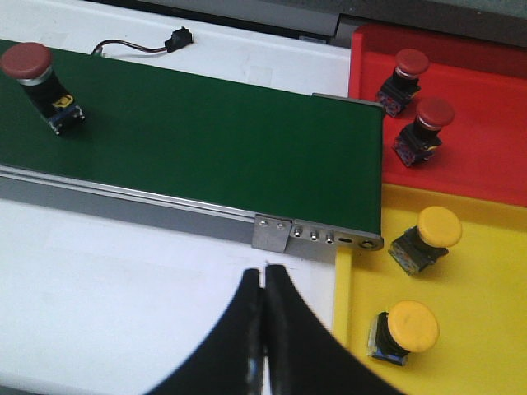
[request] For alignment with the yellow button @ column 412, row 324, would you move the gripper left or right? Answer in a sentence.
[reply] From the hand's current position, the yellow button @ column 412, row 324 is to the right.
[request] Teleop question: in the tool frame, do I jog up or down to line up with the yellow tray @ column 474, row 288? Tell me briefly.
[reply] You'd move down.
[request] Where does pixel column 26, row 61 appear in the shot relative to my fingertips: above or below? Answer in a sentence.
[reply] Pixel column 26, row 61 appears above the fingertips in the shot.
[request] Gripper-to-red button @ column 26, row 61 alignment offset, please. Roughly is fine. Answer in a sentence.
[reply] Lining up the fingers on the red button @ column 26, row 61 means moving them 19cm left and 5cm up.
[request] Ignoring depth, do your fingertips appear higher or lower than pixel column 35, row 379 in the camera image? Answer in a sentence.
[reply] The fingertips are higher in the camera image.
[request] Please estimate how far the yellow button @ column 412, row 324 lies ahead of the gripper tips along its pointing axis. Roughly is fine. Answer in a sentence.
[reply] The approach-axis offset between the TCP and the yellow button @ column 412, row 324 is 15cm.
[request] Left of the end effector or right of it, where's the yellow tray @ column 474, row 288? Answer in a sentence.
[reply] Relative to my fingers, the yellow tray is on my right.
